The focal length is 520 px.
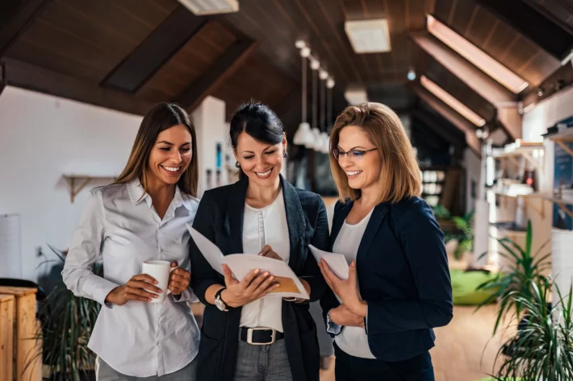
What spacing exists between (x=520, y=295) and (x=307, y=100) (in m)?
7.55

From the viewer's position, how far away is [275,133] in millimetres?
1657

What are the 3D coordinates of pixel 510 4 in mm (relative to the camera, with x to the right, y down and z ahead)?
(1702, -1417, 3928)

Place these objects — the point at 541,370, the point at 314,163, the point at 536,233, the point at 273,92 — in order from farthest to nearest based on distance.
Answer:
the point at 314,163, the point at 273,92, the point at 536,233, the point at 541,370

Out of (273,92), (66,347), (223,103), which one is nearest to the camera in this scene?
(66,347)

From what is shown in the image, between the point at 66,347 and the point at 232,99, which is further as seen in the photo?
the point at 232,99

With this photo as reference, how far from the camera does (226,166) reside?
7.89 metres

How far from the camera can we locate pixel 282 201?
68.2 inches

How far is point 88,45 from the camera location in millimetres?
4531

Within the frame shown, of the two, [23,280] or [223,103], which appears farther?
[223,103]

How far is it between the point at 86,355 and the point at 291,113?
7673 millimetres

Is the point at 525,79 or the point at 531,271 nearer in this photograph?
the point at 531,271

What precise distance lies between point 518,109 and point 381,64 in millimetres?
2190

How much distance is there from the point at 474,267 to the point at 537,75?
3.68 m

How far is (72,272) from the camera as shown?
5.73ft

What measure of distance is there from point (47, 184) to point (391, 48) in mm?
4374

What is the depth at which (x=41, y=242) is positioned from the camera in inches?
172

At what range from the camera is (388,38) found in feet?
19.0

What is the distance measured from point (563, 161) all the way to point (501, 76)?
2.21 metres

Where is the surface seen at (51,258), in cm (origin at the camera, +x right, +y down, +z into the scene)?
(-202, 59, 445)

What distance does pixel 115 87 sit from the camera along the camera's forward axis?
547 centimetres

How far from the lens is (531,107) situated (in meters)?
5.58

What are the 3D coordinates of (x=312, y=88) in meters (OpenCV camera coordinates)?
(0.49, -1.91, 9.63)
